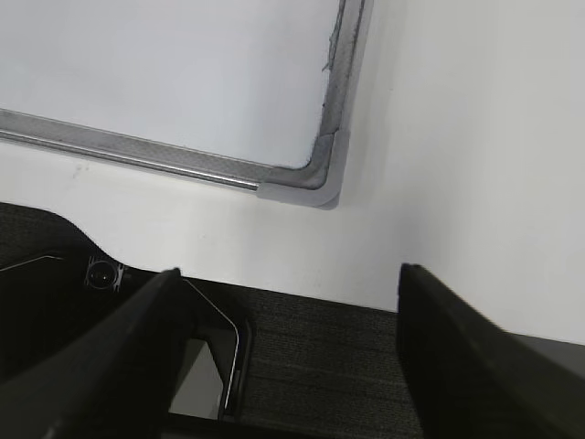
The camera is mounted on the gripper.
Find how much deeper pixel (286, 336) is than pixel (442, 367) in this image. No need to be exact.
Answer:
943 millimetres
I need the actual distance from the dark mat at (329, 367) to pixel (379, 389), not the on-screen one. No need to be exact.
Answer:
126 millimetres
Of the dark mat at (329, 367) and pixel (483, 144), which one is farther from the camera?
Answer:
the dark mat at (329, 367)
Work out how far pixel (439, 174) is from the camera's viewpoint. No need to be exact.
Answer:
275 millimetres
